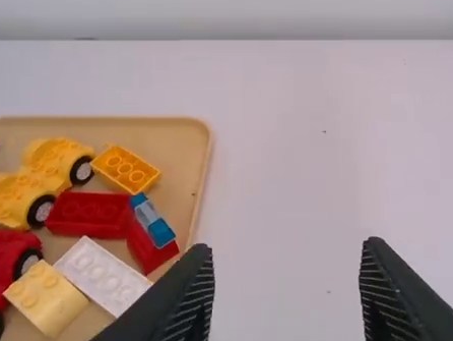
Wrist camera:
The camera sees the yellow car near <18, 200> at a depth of 0.332 meters.
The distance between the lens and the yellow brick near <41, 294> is 0.278 meters.
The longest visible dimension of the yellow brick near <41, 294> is 0.048 meters.
